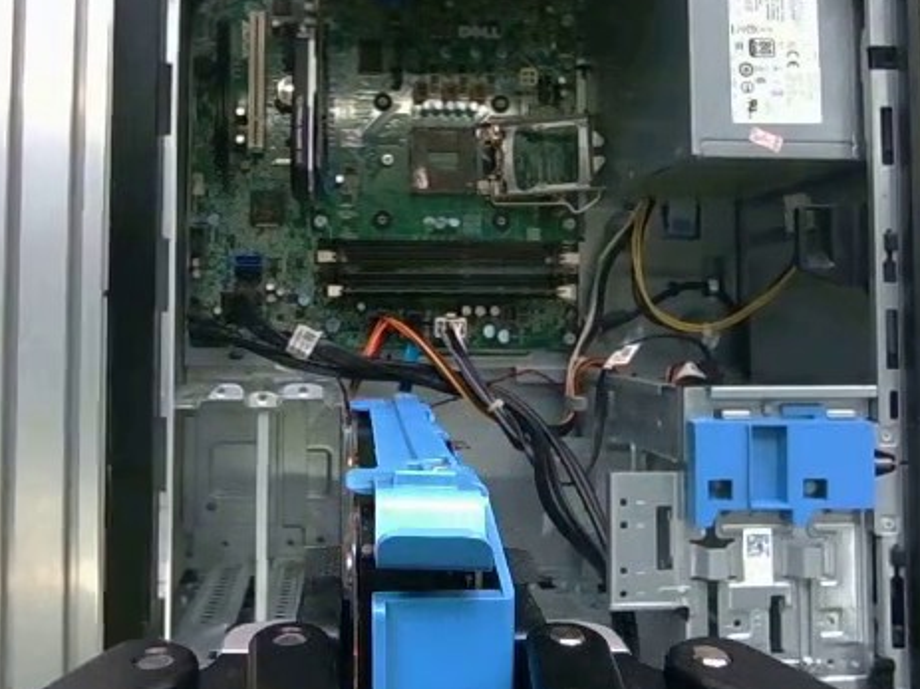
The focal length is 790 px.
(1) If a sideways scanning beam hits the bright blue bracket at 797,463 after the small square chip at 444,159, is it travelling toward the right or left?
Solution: right
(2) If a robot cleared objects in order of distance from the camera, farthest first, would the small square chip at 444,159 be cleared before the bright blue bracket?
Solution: yes
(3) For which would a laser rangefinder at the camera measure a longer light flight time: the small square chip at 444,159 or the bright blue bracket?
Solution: the small square chip
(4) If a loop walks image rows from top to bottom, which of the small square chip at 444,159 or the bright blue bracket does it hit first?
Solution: the small square chip
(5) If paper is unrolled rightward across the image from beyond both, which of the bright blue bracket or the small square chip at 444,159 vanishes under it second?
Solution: the bright blue bracket
